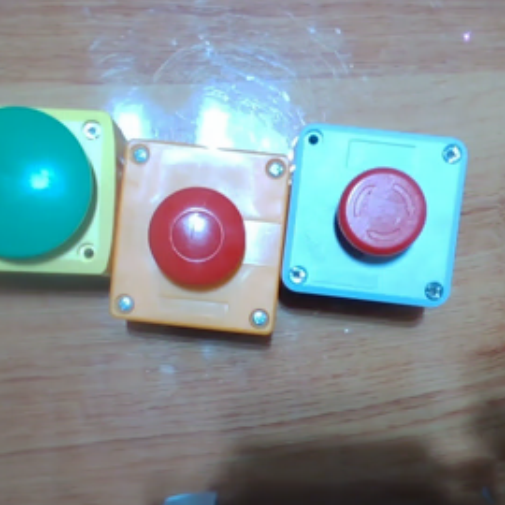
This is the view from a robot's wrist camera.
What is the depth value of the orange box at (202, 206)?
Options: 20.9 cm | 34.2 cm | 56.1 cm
34.2 cm
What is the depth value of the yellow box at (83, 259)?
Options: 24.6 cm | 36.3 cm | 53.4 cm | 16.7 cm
36.3 cm
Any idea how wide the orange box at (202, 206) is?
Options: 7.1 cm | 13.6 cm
7.1 cm
